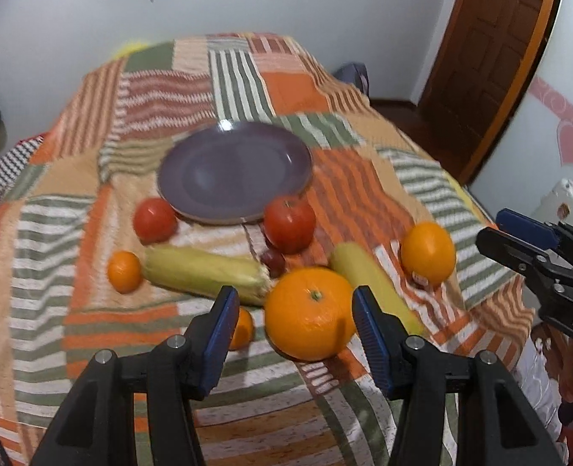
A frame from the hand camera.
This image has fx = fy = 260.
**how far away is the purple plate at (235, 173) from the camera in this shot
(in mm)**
311 mm

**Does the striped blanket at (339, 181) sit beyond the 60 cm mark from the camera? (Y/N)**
N

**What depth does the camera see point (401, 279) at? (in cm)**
22.9 cm

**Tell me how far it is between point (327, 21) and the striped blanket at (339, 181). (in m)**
1.426 m

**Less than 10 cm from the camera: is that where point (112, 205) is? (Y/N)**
N

